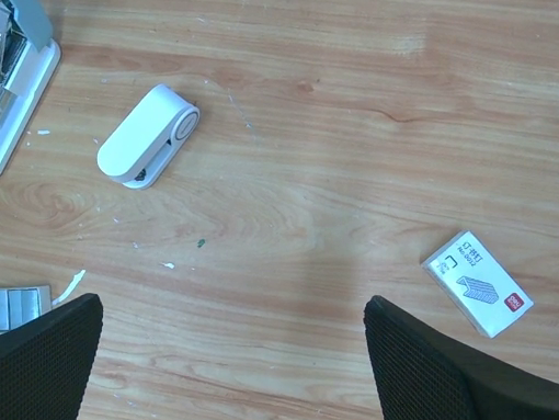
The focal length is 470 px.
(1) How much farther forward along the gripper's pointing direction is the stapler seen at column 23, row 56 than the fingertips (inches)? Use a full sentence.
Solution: The approach depth from the fingertips to the stapler seen at column 23, row 56 is about 7.6 inches.
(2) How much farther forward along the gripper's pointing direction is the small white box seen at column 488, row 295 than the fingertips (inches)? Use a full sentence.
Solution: The approach depth from the fingertips to the small white box seen at column 488, row 295 is about 2.6 inches.
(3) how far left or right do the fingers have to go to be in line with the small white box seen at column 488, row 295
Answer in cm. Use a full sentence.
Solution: The arm's lateral step to align the jaws with the small white box seen at column 488, row 295 is 13.8 centimetres to the right.
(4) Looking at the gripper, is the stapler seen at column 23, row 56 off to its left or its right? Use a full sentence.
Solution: Relative to my fingers, the stapler seen at column 23, row 56 is on my left.
